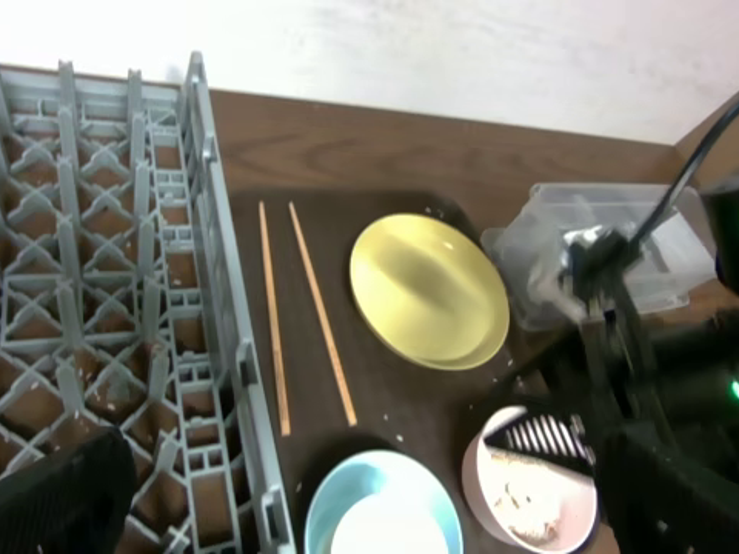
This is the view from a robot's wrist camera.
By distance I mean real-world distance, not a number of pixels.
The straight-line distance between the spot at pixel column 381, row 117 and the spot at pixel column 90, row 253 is 416 millimetres.
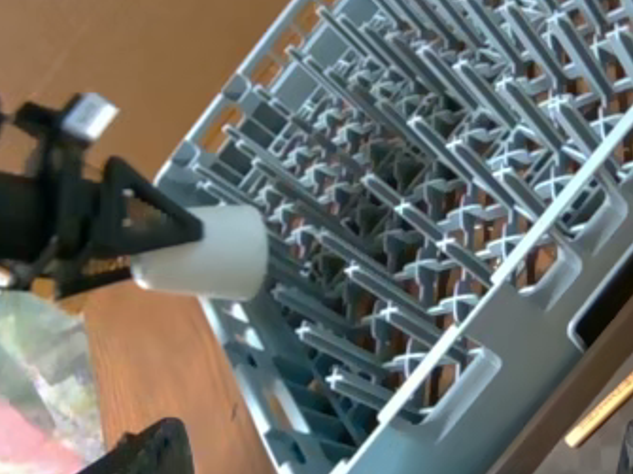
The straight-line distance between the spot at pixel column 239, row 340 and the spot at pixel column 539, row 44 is 318 millimetres.
